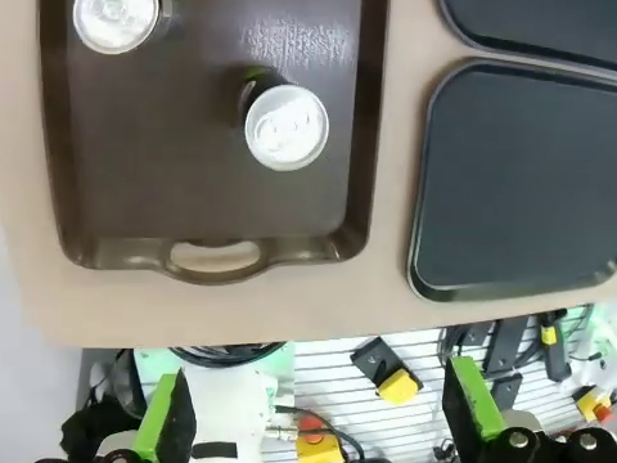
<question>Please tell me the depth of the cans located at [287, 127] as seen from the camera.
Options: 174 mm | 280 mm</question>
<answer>280 mm</answer>
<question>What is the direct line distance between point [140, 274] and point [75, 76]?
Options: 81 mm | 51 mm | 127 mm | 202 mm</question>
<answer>202 mm</answer>
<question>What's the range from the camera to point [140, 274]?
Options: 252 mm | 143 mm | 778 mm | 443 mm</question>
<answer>443 mm</answer>
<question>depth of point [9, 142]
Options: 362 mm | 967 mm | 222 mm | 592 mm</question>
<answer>362 mm</answer>
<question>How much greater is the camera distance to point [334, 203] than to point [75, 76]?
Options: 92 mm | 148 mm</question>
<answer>92 mm</answer>
